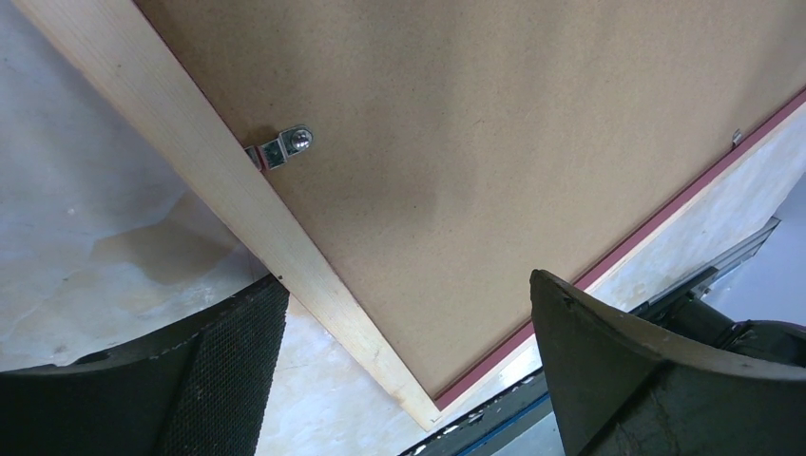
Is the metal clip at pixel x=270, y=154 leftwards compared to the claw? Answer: yes
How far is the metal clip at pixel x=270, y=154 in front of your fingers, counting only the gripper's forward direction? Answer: 0.4 in
